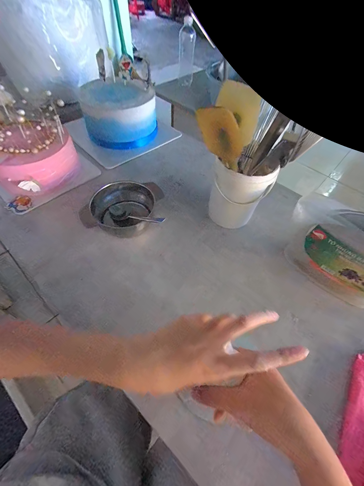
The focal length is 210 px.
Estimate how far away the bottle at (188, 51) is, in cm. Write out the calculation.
Edge pixels: (188, 15), (186, 86)
Actual span ≈ 30.1 cm
Apparent span = √((188 − 186)² + (86 − 15)²) = 71 px
Distance from the camera = focal length × actual span ÷ apparent span = 210 × 30.1 ÷ 71 = 89.0 cm
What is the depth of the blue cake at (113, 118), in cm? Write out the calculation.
Edge pixels: (82, 113), (155, 113)
Actual span ≈ 20.9 cm
Apparent span = 155 − 82 = 73 px
Distance from the camera = focal length × actual span ÷ apparent span = 210 × 20.9 ÷ 73 = 60.1 cm
